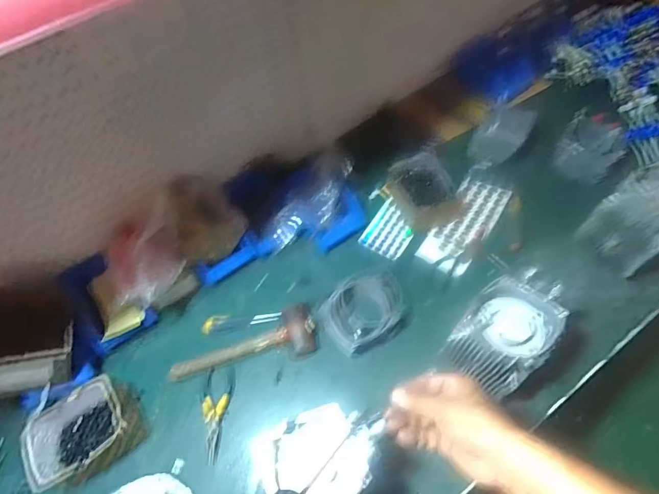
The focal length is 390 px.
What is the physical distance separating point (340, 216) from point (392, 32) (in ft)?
1.613

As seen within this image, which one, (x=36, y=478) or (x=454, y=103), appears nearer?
(x=36, y=478)

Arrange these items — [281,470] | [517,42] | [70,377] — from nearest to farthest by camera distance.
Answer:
[281,470] < [70,377] < [517,42]

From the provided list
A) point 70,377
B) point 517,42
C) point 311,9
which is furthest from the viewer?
point 517,42

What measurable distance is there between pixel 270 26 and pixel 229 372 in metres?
0.657

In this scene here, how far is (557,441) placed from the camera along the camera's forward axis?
129.6 centimetres

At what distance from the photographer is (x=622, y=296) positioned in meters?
0.756

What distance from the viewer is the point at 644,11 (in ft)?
3.528

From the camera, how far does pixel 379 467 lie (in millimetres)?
641

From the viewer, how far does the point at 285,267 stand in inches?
33.71

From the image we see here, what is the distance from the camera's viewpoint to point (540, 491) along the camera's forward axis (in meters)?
0.344

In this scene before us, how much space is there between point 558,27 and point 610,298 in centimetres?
74.4

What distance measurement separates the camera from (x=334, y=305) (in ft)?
2.438

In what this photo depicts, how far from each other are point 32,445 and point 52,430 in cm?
3.9

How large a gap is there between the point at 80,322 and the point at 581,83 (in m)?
1.297

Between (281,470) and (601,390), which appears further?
(601,390)

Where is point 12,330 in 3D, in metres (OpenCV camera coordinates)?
(-0.612, 0.161, 0.761)

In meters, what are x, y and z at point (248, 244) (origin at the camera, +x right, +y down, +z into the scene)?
(-0.178, -0.005, 0.868)

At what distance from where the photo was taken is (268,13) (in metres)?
0.719

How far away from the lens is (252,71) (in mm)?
776

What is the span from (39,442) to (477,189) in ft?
3.224

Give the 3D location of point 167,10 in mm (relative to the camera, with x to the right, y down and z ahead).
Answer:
(-250, -364, 606)
